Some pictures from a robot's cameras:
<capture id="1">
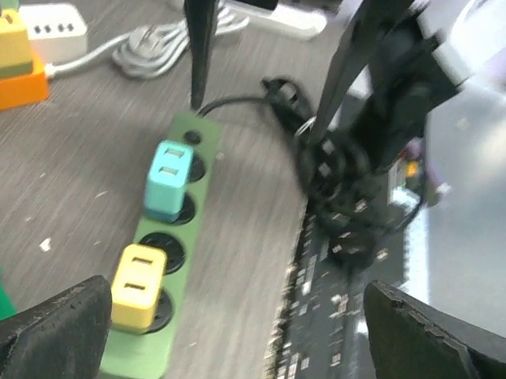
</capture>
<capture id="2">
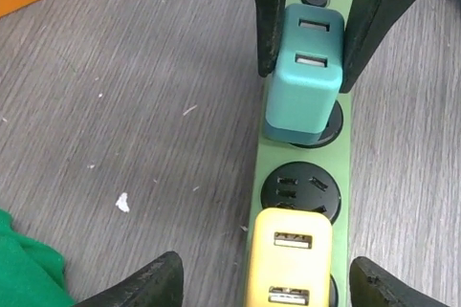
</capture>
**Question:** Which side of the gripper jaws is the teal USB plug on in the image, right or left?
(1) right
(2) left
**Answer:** (1) right

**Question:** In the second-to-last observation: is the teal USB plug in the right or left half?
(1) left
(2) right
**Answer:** (1) left

